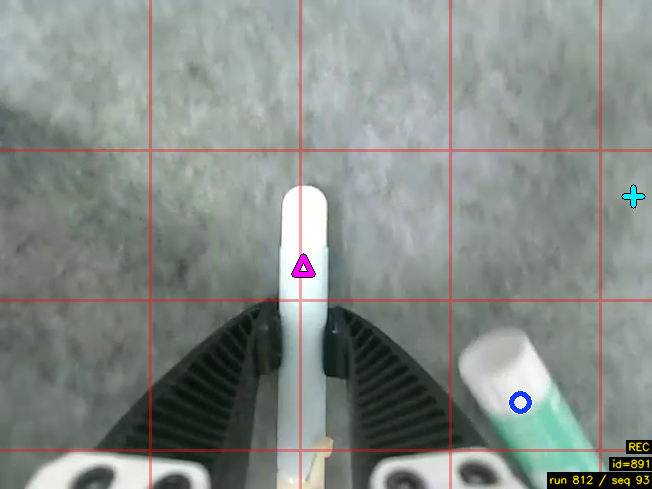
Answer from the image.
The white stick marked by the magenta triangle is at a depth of 12 centimeters.
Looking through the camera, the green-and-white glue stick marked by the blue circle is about 11 centimeters away.
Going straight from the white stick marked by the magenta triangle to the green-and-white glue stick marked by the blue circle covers 6 centimeters.
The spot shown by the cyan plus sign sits 13 centimeters from the camera.
